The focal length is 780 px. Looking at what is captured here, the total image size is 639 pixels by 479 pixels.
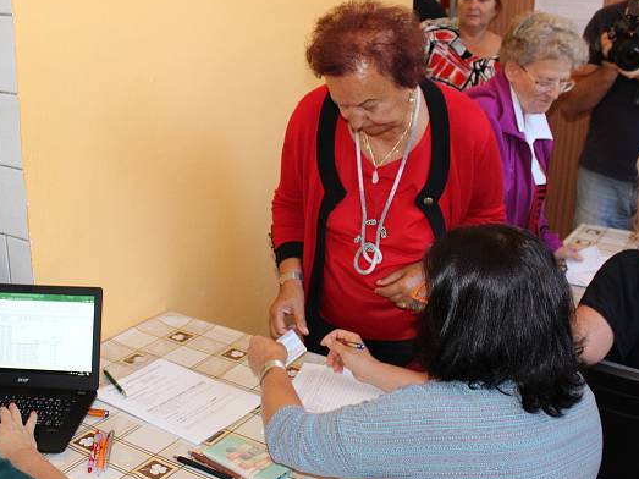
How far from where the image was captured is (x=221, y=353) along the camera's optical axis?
1822 millimetres

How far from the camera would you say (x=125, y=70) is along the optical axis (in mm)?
1799

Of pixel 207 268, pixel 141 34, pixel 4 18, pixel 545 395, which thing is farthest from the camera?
pixel 207 268

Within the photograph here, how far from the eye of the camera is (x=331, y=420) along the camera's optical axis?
4.16ft

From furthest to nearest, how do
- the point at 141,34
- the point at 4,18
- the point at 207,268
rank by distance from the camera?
1. the point at 207,268
2. the point at 141,34
3. the point at 4,18

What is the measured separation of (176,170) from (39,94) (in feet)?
1.60

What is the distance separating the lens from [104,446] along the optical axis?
1387mm

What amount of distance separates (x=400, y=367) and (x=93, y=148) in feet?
2.86

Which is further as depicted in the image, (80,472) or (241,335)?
(241,335)

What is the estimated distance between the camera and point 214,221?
7.27 ft

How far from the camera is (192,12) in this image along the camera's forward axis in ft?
6.45

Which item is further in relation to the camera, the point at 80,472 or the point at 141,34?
the point at 141,34

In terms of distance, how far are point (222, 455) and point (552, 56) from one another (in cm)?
156

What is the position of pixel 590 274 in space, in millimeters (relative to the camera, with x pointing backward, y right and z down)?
(-2384, 807, 104)

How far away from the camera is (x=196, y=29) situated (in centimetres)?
199

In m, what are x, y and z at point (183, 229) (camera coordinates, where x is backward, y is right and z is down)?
(-2.10, -0.37, -0.03)

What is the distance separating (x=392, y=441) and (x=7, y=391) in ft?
2.68

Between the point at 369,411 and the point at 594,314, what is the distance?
0.78 metres

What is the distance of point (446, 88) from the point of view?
6.38 ft

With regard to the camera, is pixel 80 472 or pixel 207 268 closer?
pixel 80 472

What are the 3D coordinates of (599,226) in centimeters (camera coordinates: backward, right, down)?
(-304, 106, -5)

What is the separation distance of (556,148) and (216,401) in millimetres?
3272

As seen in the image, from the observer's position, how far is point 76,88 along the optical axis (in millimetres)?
1684
